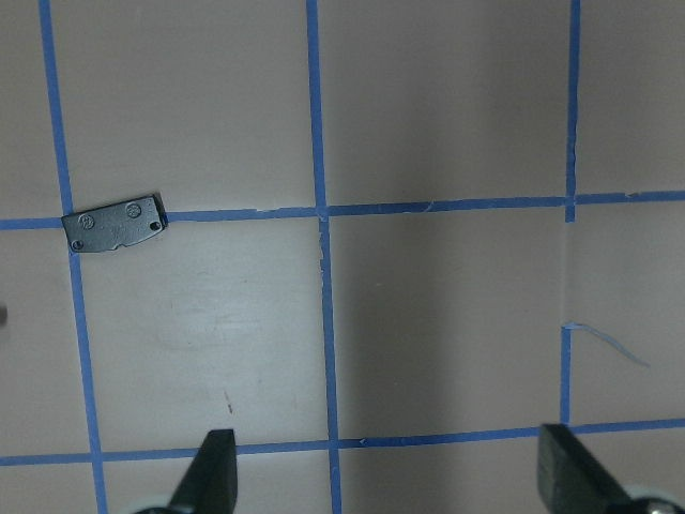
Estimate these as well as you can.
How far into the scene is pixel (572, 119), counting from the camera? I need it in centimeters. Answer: 47.4 centimeters.
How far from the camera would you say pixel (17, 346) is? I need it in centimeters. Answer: Approximately 48.4 centimeters.
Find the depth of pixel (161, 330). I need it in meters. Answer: 0.488 meters from the camera.
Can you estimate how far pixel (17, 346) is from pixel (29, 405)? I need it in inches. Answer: About 2.4 inches apart.
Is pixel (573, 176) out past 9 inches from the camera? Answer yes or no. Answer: Yes.
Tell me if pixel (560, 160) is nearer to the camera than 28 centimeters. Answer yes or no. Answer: No.
